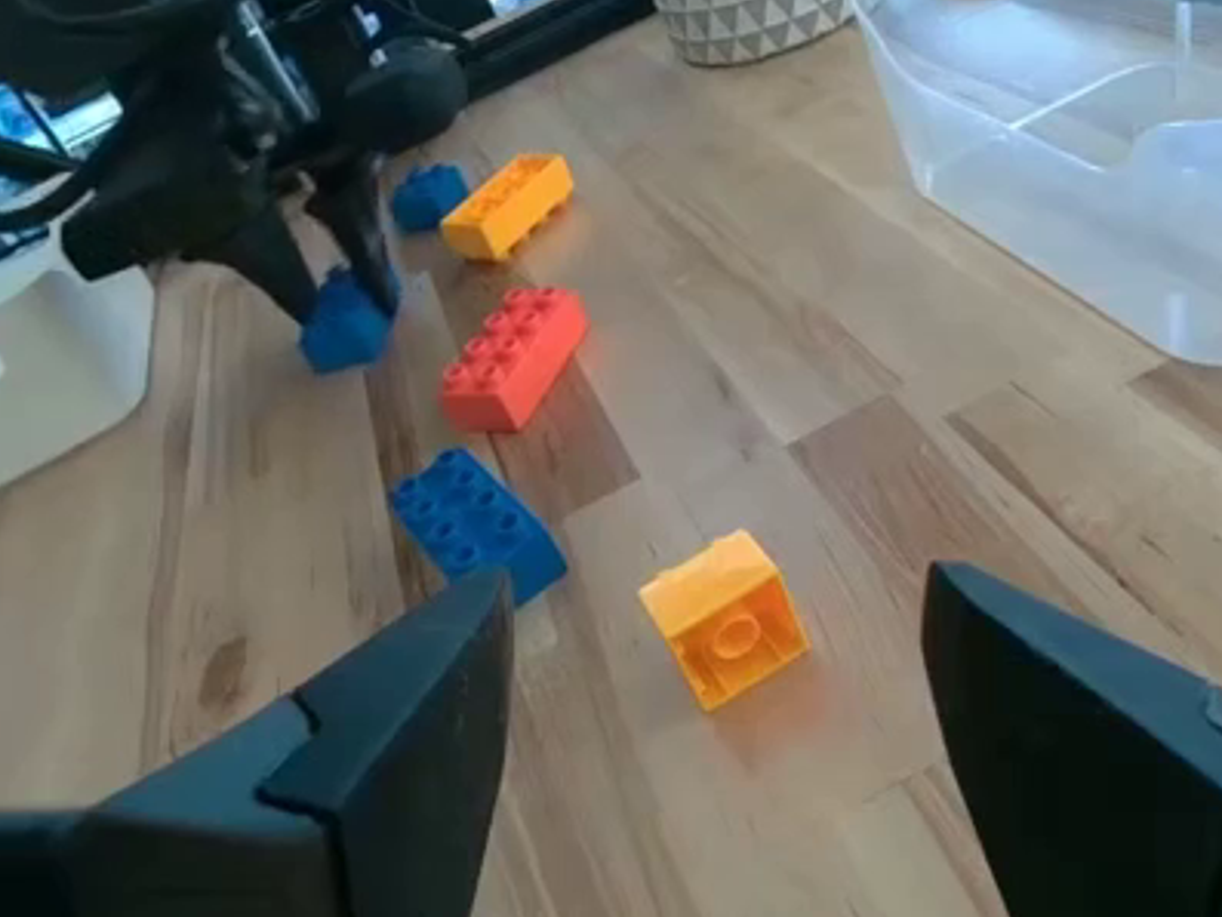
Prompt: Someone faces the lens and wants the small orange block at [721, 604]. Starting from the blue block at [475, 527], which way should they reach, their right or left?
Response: left

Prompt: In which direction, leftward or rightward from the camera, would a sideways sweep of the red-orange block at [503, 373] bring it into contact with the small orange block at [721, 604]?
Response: rightward

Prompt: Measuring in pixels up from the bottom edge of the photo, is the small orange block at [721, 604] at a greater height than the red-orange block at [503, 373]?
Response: no

